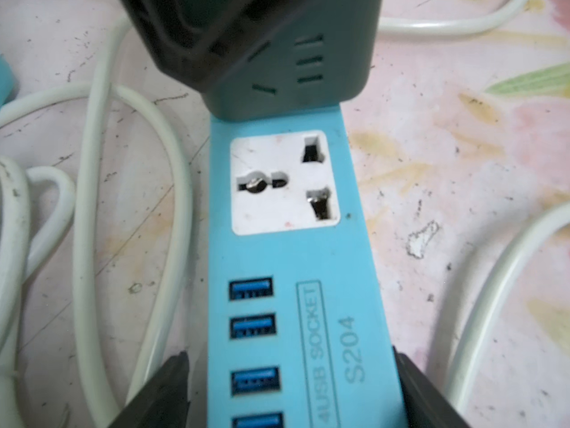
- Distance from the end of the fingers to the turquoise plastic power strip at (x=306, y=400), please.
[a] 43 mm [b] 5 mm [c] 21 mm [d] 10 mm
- c
